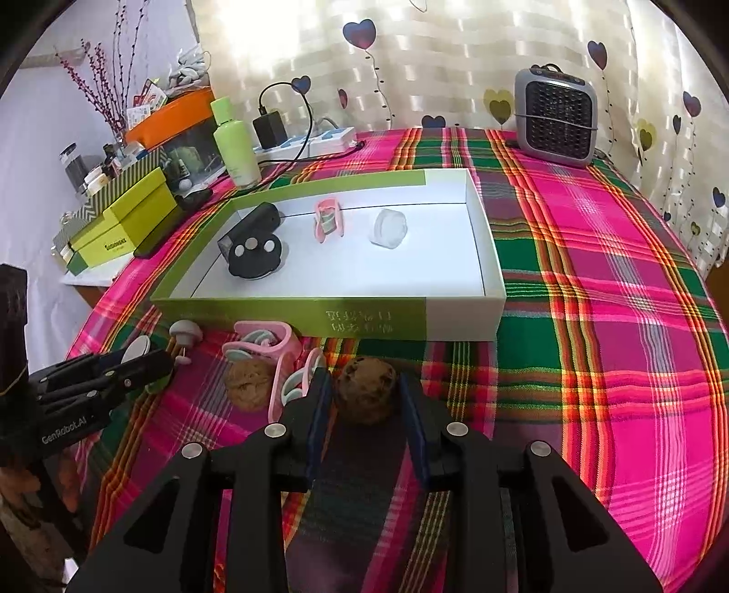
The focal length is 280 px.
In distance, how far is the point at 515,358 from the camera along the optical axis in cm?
12.9

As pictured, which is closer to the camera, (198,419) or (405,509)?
(405,509)

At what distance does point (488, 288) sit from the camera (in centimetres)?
15.2

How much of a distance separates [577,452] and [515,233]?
0.165 metres

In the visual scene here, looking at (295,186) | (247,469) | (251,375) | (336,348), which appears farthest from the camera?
(295,186)

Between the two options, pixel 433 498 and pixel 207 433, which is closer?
pixel 433 498

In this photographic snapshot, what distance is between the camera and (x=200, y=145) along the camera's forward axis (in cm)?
48.1

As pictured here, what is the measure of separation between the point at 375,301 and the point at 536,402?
0.308 ft

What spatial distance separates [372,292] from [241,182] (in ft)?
1.064

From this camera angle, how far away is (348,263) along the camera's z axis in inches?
8.03

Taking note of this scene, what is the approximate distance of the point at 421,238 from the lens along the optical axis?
0.207 m

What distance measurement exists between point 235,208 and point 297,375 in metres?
0.223

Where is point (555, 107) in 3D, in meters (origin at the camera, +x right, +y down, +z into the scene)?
(0.240, -0.247, 0.220)

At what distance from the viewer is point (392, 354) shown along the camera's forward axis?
0.485ft

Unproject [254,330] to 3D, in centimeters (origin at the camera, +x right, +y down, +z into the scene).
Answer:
(-6.7, 1.5, 16.4)

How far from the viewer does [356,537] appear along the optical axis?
0.294ft

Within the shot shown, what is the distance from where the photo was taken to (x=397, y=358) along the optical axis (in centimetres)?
14.6

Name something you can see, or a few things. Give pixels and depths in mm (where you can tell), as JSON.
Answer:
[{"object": "green-edged tray", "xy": [291, 314], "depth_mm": 150}, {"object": "table", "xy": [614, 319]}, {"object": "walnut", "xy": [366, 396], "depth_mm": 106}]
